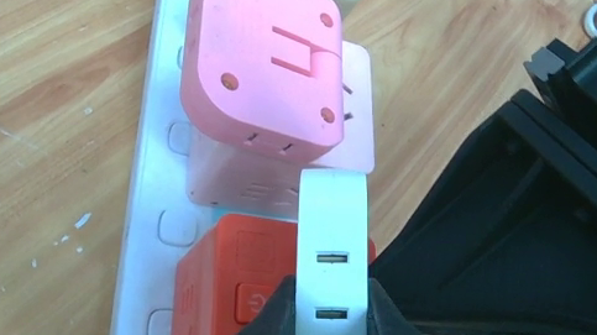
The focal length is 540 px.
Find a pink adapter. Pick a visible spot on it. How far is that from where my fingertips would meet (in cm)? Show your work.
Where the fingertips would meet: at (334, 285), depth: about 14.9 cm
Pink adapter: at (263, 25), depth: about 17.4 cm
Ahead = object depth - fingertip depth = 17.4 - 14.9 = 2.5 cm
Right of the fingertips: about -2.3 cm
Down from the fingertips: about -8.2 cm
Total distance = sqrt(ahead^2 + right^2 + down^2) = sqrt(2.5^2 + (-2.3)^2 + (-8.2)^2) = 8.9 cm
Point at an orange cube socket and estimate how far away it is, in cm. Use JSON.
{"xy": [234, 266], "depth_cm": 16.7}
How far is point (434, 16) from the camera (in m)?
0.40
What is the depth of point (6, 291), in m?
0.21
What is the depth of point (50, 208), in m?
0.23
